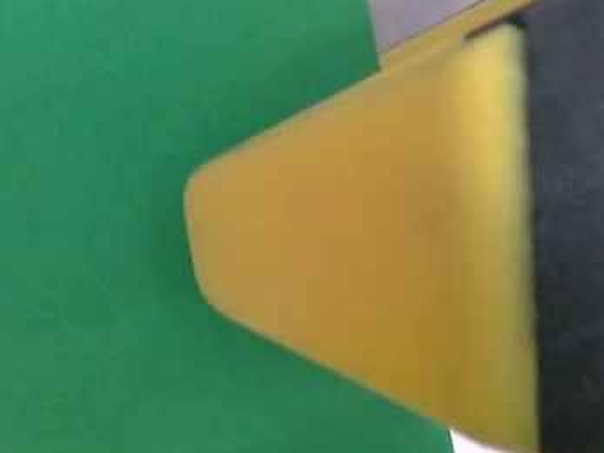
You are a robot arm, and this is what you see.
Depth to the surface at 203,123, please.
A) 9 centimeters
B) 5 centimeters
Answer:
A) 9 centimeters
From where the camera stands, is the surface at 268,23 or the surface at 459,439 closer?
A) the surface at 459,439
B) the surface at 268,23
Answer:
B) the surface at 268,23
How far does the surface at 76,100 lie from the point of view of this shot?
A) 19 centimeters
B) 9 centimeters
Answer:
B) 9 centimeters
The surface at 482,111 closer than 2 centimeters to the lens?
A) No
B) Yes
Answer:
A) No
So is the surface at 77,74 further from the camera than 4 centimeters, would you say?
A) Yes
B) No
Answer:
A) Yes
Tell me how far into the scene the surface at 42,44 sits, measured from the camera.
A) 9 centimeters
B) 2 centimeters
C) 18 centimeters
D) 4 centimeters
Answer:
A) 9 centimeters
